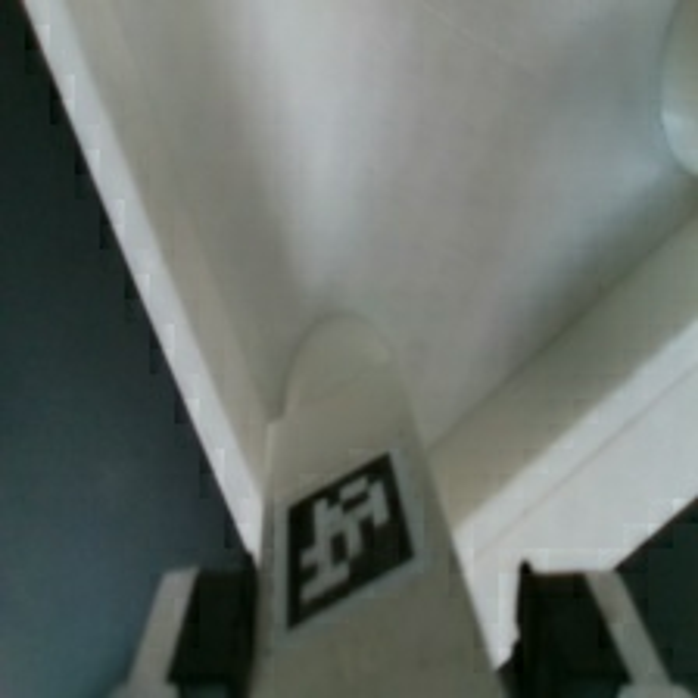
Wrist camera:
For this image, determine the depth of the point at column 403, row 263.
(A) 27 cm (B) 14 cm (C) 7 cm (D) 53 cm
B
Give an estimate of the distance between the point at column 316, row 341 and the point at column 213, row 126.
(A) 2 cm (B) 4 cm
B
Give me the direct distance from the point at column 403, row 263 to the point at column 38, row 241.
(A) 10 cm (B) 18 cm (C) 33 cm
A
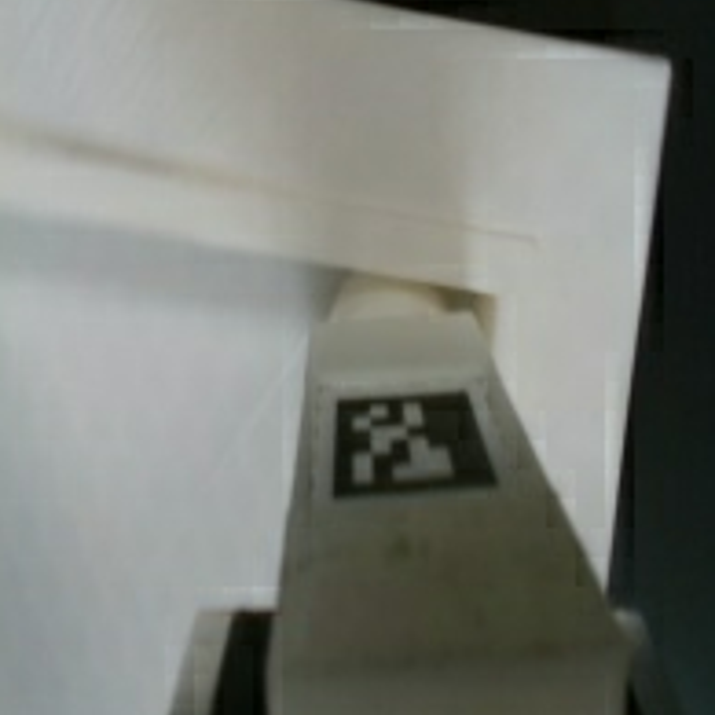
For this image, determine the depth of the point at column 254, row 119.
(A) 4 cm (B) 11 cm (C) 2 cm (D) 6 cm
B
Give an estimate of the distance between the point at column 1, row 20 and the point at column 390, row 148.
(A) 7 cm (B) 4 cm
A
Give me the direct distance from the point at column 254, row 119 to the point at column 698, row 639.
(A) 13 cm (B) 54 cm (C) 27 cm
A
